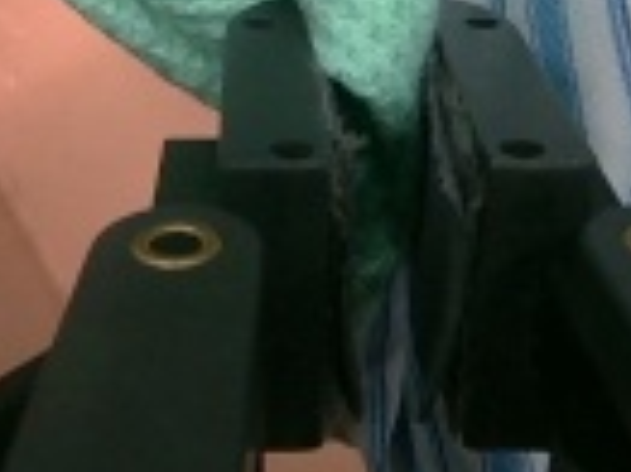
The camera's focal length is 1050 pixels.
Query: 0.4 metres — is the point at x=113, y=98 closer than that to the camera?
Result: yes
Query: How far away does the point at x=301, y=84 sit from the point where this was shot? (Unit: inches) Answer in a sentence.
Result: In this image, the depth of the point at x=301, y=84 is roughly 3.5 inches.
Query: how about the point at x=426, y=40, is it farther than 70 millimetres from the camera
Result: yes
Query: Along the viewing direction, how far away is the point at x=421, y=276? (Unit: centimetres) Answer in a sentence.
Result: From the viewpoint of this photo, the point at x=421, y=276 is 9.8 centimetres away.
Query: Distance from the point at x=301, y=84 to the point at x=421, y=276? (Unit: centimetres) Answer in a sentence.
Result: The 3D distance between the point at x=421, y=276 and the point at x=301, y=84 comes to 2.2 centimetres.
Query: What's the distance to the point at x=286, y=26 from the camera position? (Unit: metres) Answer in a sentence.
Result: From the lens, the point at x=286, y=26 is about 0.098 metres away.
